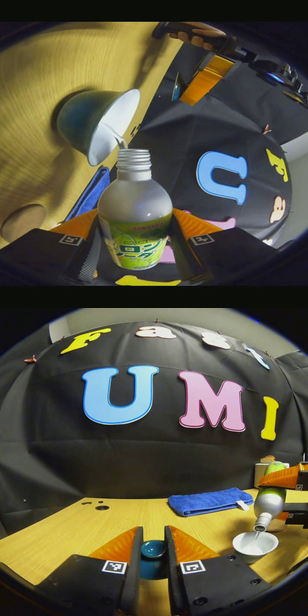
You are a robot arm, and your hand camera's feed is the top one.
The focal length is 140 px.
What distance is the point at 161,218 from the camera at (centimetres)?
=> 8.9 centimetres
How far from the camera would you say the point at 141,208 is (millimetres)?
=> 85 millimetres
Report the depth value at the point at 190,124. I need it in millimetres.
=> 620 millimetres
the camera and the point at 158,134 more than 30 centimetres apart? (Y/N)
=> Y
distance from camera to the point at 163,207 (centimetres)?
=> 9.3 centimetres
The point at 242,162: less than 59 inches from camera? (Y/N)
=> Y
